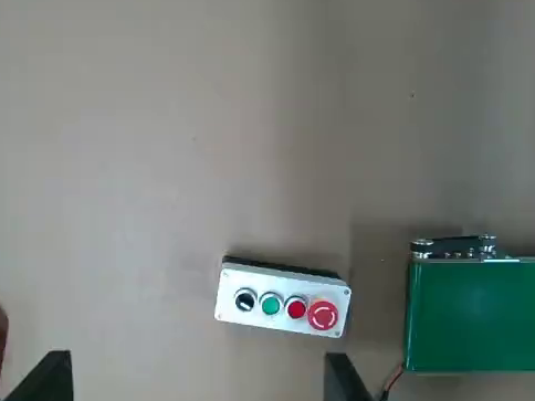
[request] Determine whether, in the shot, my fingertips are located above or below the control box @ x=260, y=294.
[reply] Below.
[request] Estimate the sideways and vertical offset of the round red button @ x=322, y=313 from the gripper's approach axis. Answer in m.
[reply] Right: 0.125 m and down: 0.113 m.
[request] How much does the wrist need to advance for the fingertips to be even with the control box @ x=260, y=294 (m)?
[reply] 0.389 m.
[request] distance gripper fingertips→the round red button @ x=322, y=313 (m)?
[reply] 0.408 m.
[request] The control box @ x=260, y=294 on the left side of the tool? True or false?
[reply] False.
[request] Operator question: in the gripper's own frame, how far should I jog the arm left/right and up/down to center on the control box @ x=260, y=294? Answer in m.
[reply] Right: 0.048 m and down: 0.094 m.
